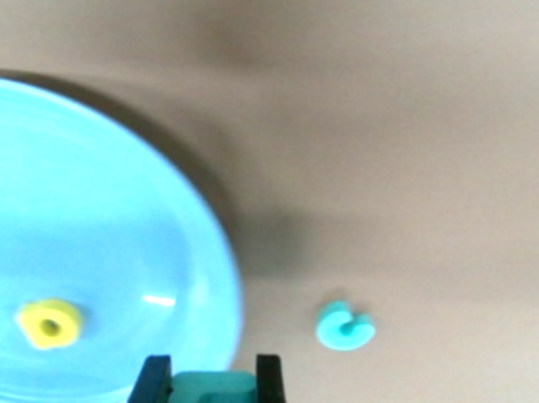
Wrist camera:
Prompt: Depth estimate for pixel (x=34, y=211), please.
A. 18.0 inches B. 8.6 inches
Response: B

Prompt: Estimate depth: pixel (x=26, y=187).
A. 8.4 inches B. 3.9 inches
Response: A

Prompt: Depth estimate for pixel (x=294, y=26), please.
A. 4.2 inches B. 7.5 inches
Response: B

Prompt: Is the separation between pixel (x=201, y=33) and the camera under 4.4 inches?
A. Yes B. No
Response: B

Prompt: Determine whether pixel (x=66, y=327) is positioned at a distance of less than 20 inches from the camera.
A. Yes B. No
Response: A

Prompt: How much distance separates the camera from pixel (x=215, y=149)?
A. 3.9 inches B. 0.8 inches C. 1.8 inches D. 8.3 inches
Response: D

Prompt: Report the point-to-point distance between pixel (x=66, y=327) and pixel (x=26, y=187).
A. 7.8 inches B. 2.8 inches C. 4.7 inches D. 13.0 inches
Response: B

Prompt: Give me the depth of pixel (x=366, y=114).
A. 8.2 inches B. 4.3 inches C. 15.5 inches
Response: A

